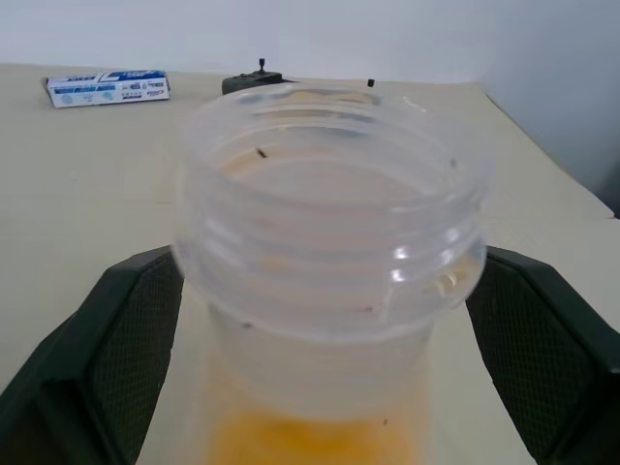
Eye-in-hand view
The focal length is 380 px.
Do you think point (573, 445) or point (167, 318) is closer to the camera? Point (573, 445)
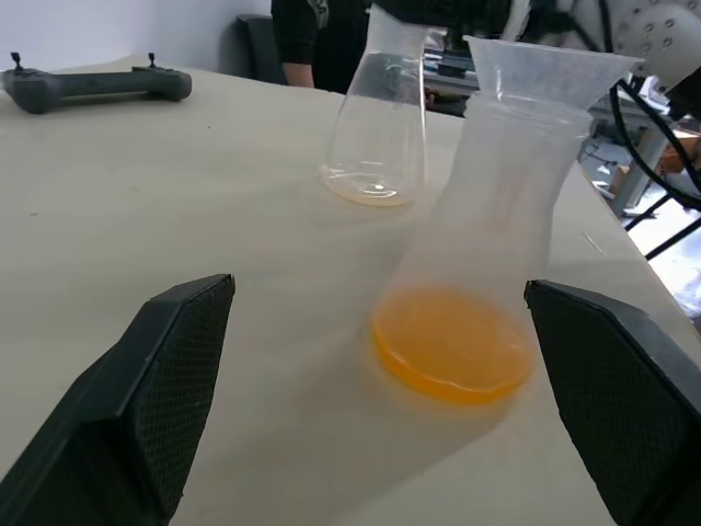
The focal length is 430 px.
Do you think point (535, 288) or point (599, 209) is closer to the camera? Point (535, 288)
